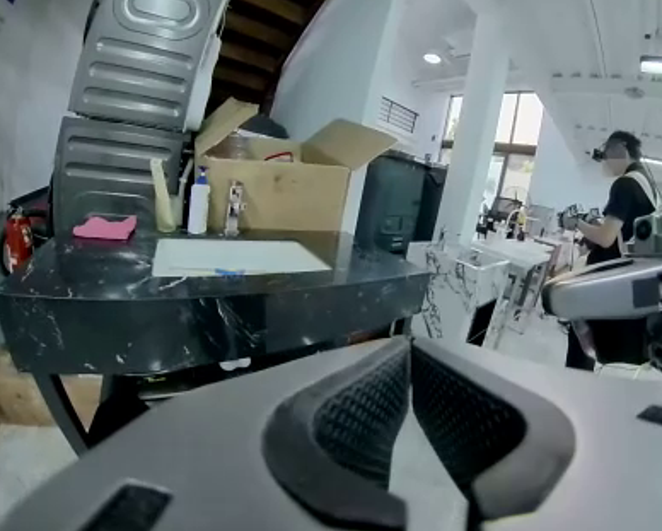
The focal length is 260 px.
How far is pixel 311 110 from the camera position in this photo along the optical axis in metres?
1.685

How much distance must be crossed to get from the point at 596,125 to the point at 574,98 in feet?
3.908

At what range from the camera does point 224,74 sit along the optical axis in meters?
2.016

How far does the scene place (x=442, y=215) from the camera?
1737 millimetres

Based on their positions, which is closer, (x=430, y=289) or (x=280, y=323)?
(x=280, y=323)

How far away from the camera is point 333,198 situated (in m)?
1.034

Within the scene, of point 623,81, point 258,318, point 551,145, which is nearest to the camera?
point 258,318

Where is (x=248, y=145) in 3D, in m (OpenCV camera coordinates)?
(-0.391, -0.514, 1.090)

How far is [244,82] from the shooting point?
2.133m

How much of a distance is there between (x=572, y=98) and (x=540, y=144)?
2864mm

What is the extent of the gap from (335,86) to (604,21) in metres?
2.350

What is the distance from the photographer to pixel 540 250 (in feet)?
6.232

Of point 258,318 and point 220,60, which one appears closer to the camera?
point 258,318

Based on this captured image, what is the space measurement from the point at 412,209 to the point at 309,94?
1180 mm

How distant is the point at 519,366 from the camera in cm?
6.7

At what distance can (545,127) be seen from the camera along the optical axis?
12.918 ft

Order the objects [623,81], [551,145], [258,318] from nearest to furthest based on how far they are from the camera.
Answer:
[258,318] < [623,81] < [551,145]

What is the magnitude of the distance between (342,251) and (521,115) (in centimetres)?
673.9

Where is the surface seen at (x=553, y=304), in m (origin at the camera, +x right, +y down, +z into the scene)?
(0.144, 0.033, 0.131)

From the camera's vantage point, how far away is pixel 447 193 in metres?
1.675

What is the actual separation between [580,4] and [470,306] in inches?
98.62

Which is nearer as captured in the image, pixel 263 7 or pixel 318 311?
pixel 318 311

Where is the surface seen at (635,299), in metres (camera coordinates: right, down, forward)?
(0.183, 0.034, 0.091)
